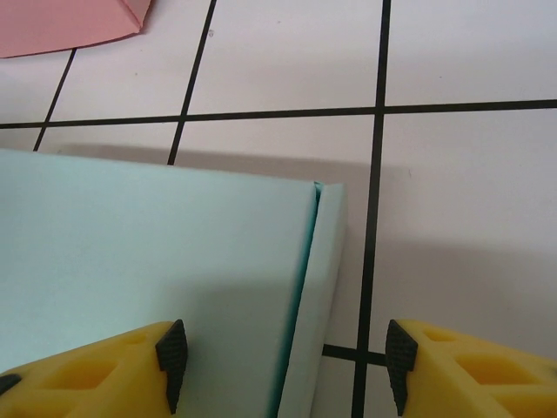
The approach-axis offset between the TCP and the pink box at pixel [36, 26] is 17.3 centimetres.
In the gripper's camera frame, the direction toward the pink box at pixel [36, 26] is up.
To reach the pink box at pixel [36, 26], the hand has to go left.
